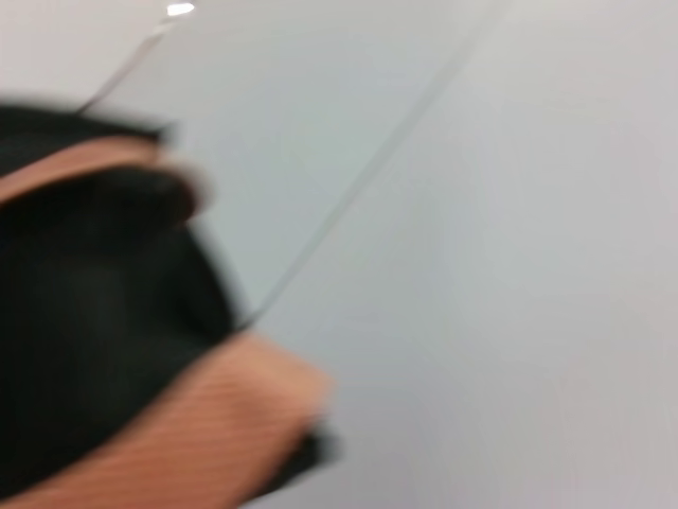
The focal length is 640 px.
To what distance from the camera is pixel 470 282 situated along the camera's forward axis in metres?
0.530

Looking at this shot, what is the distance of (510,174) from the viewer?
0.569m

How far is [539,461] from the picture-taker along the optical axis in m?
0.459

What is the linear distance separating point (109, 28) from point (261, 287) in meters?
0.363

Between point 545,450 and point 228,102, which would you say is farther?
point 228,102

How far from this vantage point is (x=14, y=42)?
0.655 meters

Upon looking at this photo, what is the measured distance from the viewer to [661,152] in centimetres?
54.7

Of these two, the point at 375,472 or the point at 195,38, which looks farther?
the point at 195,38

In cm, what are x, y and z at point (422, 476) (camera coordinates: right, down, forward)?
(5.5, 16.1, 47.0)

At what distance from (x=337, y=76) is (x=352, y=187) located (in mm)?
137

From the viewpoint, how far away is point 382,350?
1.702ft

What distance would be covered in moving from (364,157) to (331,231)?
0.083 m

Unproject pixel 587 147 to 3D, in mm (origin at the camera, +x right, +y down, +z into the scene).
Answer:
(210, -94, 564)

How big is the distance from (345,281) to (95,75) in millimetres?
372

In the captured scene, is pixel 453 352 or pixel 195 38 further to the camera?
pixel 195 38

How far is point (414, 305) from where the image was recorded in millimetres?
531

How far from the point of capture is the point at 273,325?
55.0cm
